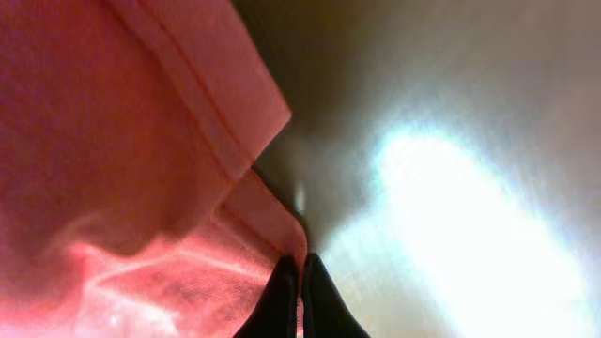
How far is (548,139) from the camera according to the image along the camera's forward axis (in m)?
0.075

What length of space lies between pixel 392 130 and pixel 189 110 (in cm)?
5.1

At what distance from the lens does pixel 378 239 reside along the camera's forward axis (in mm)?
94

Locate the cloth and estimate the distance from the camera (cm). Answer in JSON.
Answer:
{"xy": [122, 149], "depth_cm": 8.0}

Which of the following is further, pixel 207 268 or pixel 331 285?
pixel 207 268

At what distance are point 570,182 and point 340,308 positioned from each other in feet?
0.237

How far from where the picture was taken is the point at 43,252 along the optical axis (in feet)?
0.309

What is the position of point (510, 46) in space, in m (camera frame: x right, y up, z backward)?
(0.046, 0.026, -0.065)

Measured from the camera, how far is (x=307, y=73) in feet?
0.228

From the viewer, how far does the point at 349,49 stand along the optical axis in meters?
0.066

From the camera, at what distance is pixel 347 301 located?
0.110 metres

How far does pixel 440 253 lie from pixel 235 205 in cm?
6.6

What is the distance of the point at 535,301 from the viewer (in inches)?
4.21

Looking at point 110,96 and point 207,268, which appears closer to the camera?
point 110,96

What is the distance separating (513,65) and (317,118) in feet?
0.147

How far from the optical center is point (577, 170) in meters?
0.080

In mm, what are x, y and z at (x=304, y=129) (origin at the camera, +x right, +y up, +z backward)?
(2, 10, -76)

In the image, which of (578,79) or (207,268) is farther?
(207,268)
